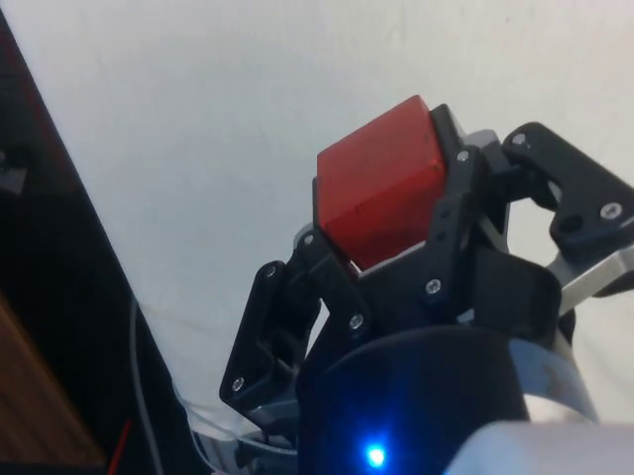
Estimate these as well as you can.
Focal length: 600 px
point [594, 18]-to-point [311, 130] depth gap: 8 centimeters.
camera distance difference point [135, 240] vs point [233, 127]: 11 centimeters.
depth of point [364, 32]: 45 centimeters.
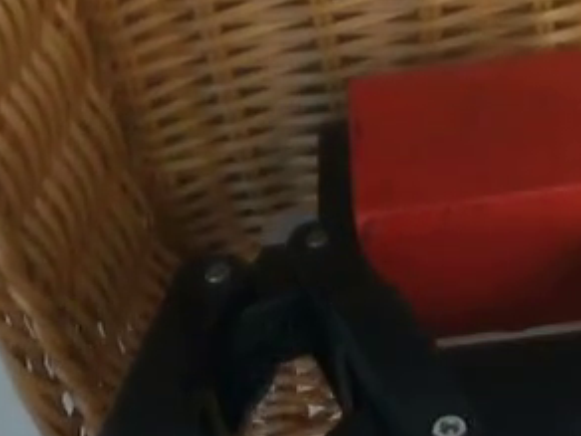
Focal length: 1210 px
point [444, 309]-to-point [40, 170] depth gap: 8 centimeters.
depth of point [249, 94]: 30 centimeters.
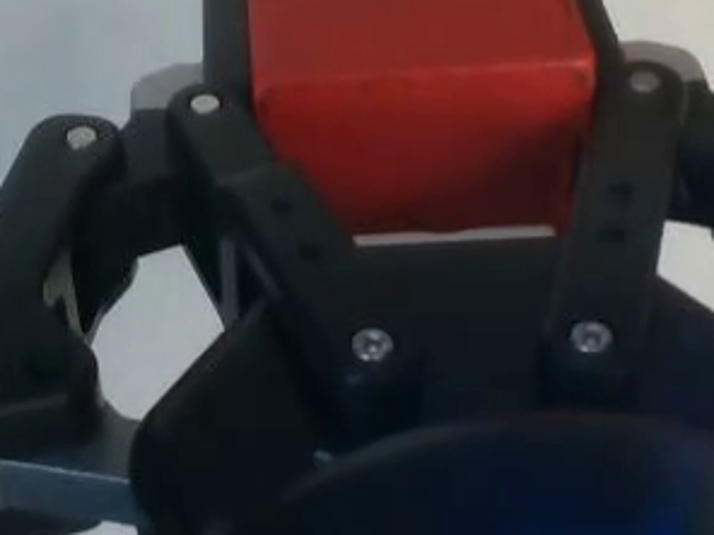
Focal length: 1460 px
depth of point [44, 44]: 48 centimeters.
